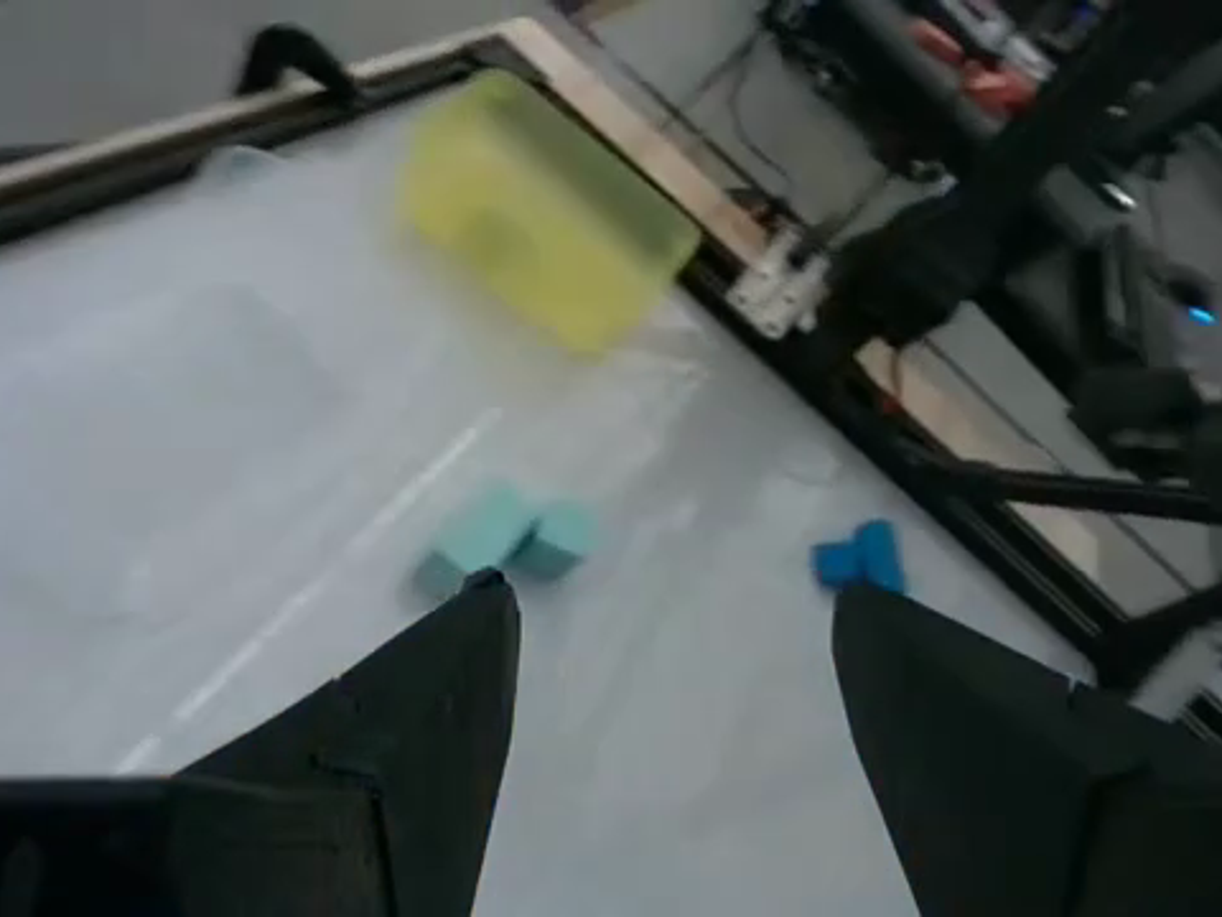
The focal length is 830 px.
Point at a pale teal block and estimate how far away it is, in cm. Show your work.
Location: (487, 526)
Edge pixels: (425, 590), (520, 495)
Apparent size = √((520 − 425)² + (590 − 495)²) = 134 px
True size ≈ 6.7 cm
Depth = focal length × true size ÷ apparent size = 830 × 6.7 ÷ 134 = 41.5 cm
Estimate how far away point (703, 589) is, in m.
0.50
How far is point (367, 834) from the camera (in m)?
0.06
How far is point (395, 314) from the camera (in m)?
0.49
